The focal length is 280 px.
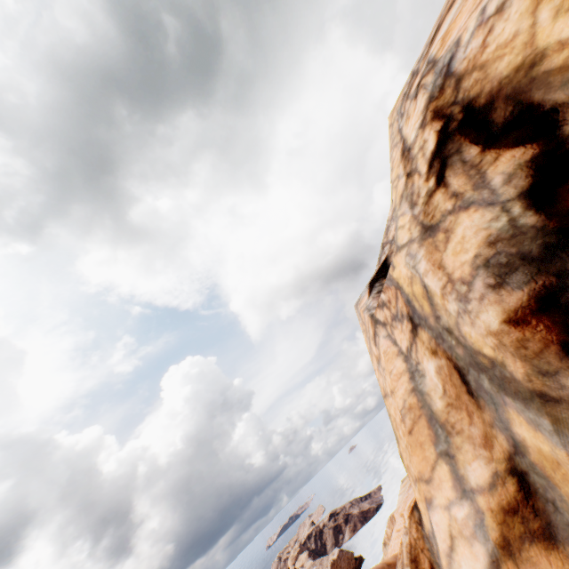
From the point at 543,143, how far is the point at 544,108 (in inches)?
12.3

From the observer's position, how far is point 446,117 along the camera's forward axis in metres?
3.65

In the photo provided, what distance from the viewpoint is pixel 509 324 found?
7.76 ft

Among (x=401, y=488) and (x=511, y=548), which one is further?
(x=401, y=488)

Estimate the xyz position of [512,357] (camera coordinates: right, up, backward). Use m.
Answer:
(1.85, -0.60, -2.31)

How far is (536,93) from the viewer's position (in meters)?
2.69

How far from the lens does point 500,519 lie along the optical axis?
104 inches

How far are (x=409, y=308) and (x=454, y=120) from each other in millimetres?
2473

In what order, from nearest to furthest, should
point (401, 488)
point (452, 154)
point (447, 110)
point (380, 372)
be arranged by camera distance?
1. point (452, 154)
2. point (447, 110)
3. point (380, 372)
4. point (401, 488)

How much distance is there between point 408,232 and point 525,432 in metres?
2.52

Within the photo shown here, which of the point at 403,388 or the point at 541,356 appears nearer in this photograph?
the point at 541,356

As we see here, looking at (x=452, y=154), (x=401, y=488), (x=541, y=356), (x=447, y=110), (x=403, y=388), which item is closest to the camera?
(x=541, y=356)

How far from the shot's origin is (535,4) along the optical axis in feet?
8.80

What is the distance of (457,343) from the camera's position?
123 inches

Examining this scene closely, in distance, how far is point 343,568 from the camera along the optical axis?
252ft

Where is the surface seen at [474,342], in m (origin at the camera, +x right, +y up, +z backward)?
(1.87, -0.57, -2.80)

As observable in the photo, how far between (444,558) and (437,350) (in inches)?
85.8

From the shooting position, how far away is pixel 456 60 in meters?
3.60

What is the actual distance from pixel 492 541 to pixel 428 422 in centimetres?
123

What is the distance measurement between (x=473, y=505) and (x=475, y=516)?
0.31 ft

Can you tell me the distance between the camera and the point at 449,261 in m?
3.10

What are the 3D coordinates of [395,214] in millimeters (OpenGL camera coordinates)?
(1761, 1111, -4527)

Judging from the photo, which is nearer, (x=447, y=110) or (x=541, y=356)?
(x=541, y=356)
